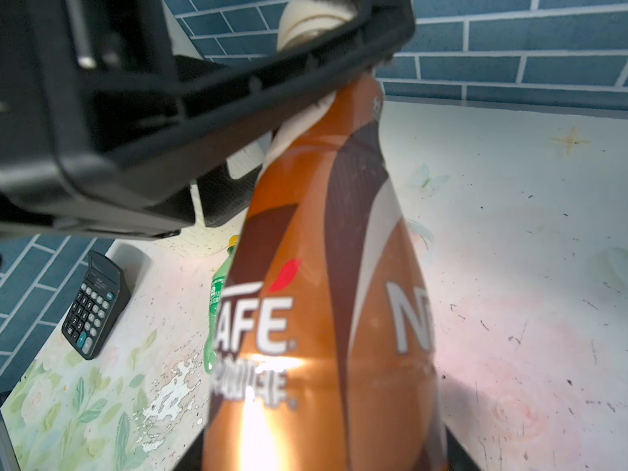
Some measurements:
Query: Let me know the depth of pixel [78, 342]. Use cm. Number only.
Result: 47.4
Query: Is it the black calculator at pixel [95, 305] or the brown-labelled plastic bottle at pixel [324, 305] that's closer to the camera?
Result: brown-labelled plastic bottle
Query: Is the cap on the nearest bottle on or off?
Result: The cap appears to be on the bottle.
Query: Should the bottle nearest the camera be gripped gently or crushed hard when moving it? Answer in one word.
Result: Gently
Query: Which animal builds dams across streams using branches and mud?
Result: The beaver
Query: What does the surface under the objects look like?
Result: It is a pale, worn surface with a faded floral pattern.
